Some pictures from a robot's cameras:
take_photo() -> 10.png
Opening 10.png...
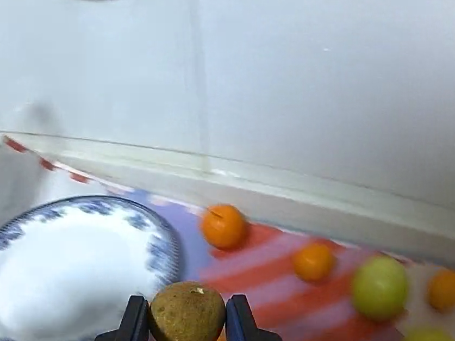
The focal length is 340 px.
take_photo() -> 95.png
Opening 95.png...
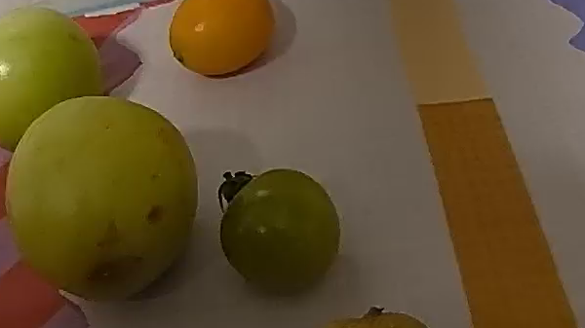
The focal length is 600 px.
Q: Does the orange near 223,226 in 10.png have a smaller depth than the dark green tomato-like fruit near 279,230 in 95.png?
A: no
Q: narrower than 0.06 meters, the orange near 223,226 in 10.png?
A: yes
